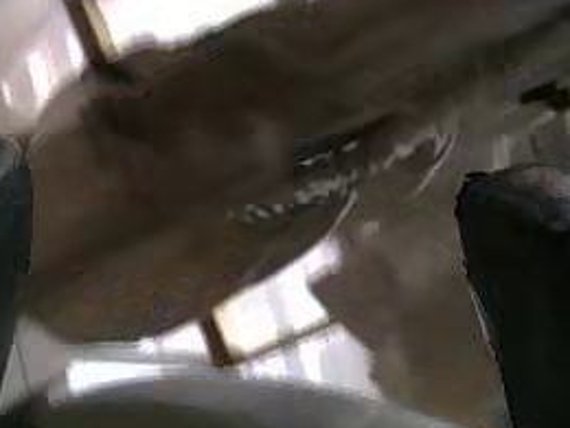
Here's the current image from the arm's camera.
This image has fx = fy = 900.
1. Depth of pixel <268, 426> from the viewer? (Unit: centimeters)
around 43.5 cm
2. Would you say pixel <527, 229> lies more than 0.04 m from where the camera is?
yes
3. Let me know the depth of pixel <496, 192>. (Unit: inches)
around 4.0 in
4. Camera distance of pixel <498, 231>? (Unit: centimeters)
around 9.7 cm
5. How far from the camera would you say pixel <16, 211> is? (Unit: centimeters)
around 9.3 cm
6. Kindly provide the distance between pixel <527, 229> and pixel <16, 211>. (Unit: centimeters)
around 5.1 cm
